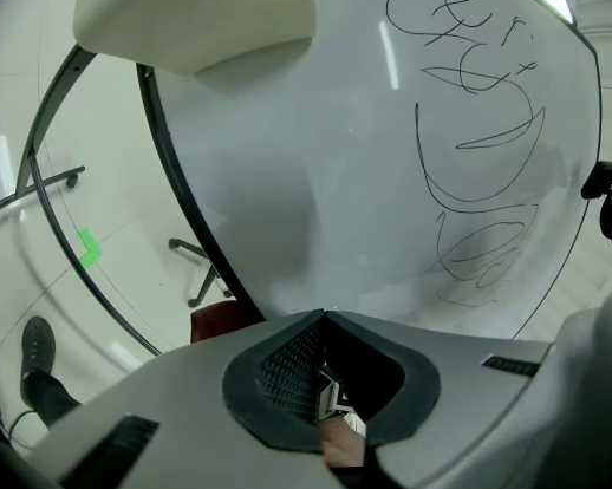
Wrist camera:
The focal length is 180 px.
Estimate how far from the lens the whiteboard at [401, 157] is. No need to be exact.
The camera depth at the whiteboard at [401, 157] is 5 inches.
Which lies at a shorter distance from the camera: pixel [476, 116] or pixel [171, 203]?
In the comparison between pixel [476, 116] and pixel [171, 203], the closer to the camera is pixel [476, 116].
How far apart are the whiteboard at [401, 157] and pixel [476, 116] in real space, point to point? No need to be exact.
From the whiteboard at [401, 157] to pixel [476, 116] it is 4 inches.
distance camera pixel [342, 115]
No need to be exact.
Seen from the camera, pixel [342, 115] lies at a depth of 4 inches.
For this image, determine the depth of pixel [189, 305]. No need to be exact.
The distance between the lens and pixel [189, 305] is 39 inches.
